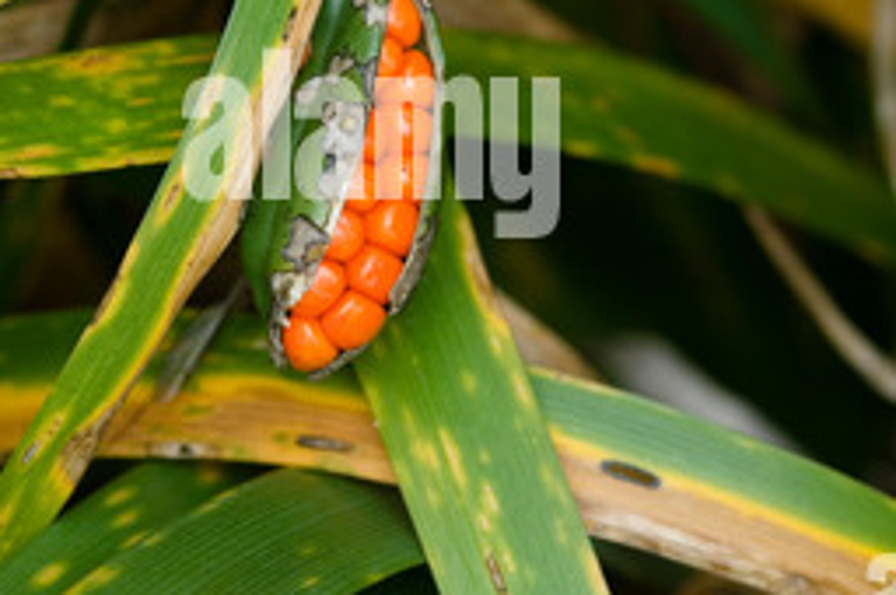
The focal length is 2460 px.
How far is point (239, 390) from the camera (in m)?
0.315
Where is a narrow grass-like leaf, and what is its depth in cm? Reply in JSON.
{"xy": [183, 197], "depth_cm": 28.6}
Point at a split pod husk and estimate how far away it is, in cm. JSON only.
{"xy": [351, 155], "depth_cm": 28.5}
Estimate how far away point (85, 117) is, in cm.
30.2
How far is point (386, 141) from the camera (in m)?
0.287
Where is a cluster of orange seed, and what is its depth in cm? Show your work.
Location: (372, 204)
Edge pixels: (320, 372), (414, 1)
Size in the image = √((414 - 320)² + (372 - 1)²) = 383 px
True size ≈ 4.5 cm
Distance from the camera = focal length × true size / size in the image = 2460 × 4.5 / 383 = 28.9 cm
